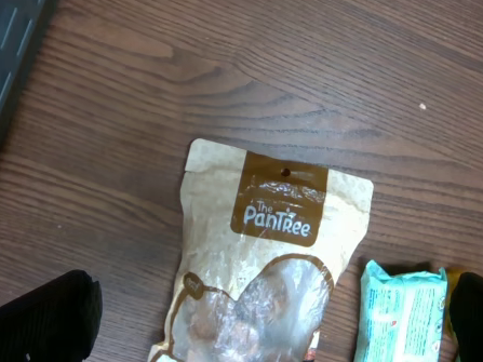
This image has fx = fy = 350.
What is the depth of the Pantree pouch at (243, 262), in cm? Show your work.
Physical size ~ 12.7 cm
Edge pixels: (183, 251), (336, 280)
Apparent size = sqrt((336 - 183)**2 + (280 - 251)**2) = 156 px
Distance from the camera = focal length * physical size / apparent size = 350 * 12.7 / 156 = 28.5 cm
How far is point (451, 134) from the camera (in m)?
0.316
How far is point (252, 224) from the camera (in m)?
0.265
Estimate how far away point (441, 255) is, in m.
0.323
